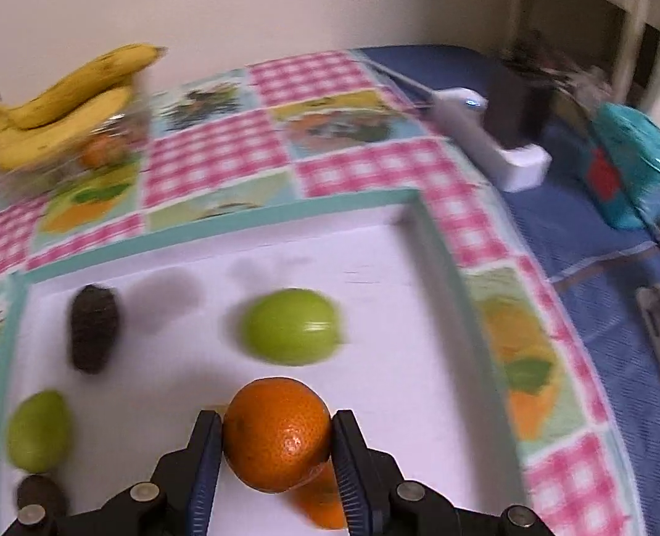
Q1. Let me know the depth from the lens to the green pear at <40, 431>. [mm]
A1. About 142 millimeters.

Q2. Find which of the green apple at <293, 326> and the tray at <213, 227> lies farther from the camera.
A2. I'd go with the tray.

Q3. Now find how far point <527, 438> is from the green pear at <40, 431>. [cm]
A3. About 26.3 centimeters.

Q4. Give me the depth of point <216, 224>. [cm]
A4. Estimated at 22.7 centimeters.

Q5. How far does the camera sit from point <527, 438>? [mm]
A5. I'd estimate 169 millimeters.

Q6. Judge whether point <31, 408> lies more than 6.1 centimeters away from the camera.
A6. Yes

